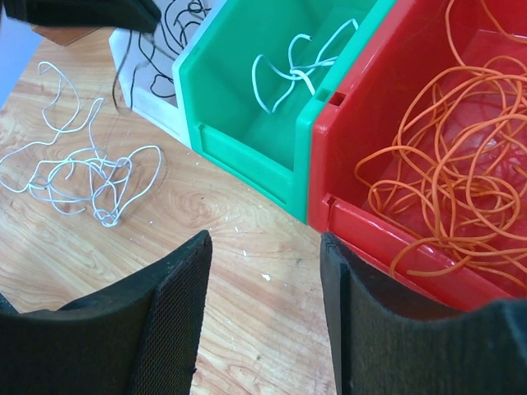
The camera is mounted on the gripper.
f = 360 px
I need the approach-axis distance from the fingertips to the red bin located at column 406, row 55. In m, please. 0.088 m
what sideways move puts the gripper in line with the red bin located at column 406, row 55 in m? 0.069 m right
